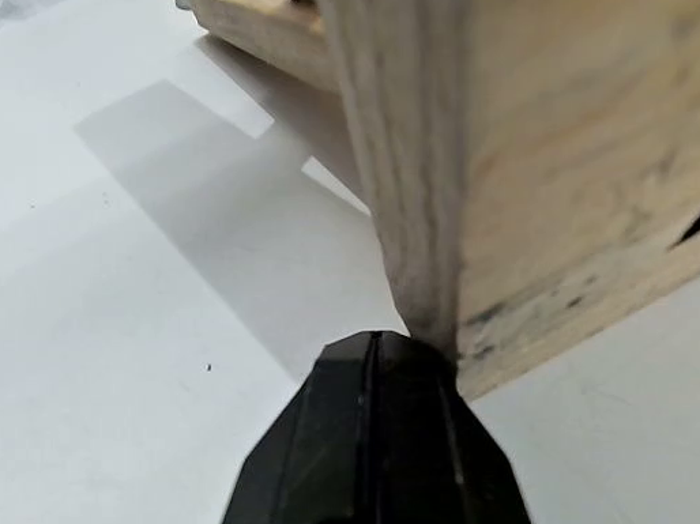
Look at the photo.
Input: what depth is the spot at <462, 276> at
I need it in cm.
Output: around 6 centimeters
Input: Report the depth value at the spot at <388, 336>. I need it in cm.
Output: around 9 centimeters
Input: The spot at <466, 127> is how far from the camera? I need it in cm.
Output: around 5 centimeters
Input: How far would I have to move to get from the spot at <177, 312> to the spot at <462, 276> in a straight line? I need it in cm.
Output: around 9 centimeters
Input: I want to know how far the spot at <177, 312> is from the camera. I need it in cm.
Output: around 12 centimeters
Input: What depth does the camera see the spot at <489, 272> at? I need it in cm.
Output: around 6 centimeters
